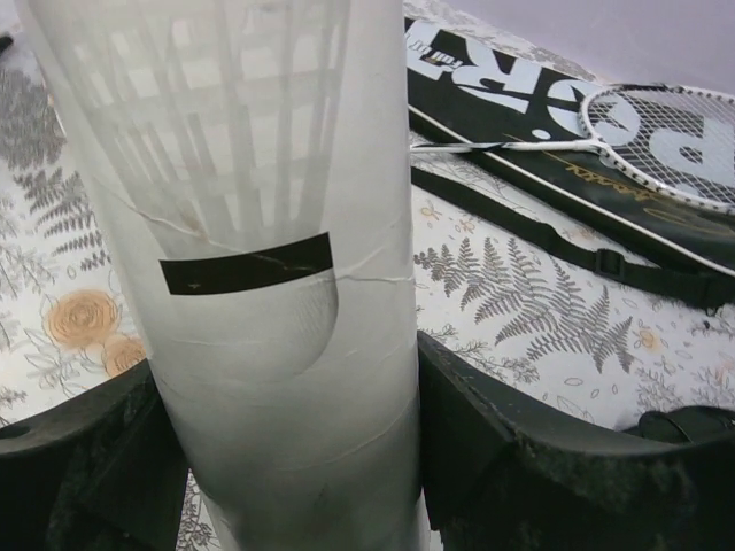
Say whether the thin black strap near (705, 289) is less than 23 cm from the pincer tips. no
